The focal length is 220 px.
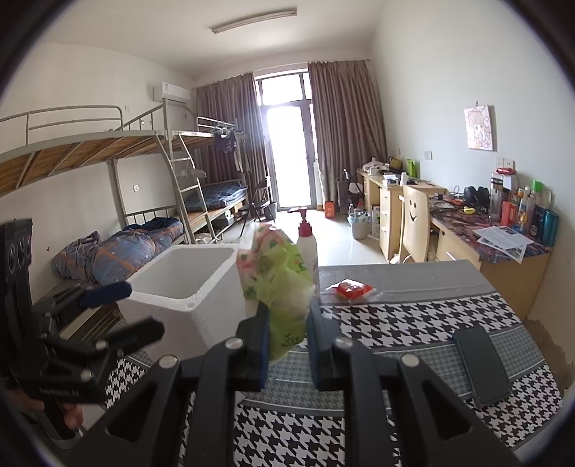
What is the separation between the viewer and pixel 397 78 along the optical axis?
195.1cm

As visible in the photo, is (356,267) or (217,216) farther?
(217,216)

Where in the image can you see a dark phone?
(482, 366)

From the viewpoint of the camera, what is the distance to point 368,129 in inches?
124.46

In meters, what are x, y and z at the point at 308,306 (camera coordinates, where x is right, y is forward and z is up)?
(0.010, 0.102, -0.029)

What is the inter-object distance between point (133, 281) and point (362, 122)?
3844mm

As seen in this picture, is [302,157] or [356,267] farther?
[302,157]

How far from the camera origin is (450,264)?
0.488m

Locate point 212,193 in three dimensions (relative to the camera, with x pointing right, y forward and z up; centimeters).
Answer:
(-123.0, 337.9, 84.2)

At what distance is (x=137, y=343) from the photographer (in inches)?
4.20

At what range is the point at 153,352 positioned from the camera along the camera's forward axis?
0.276 meters

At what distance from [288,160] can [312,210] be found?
1002 millimetres

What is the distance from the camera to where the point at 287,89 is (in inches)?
127.74

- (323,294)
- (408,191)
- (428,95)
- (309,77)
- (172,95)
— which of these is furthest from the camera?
(309,77)

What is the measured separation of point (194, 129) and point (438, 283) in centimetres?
441.4

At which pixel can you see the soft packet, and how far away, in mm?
(277, 284), 107 mm

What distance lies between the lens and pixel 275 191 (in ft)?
12.989

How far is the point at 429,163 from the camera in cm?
176.9

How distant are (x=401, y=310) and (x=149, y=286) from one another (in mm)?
463
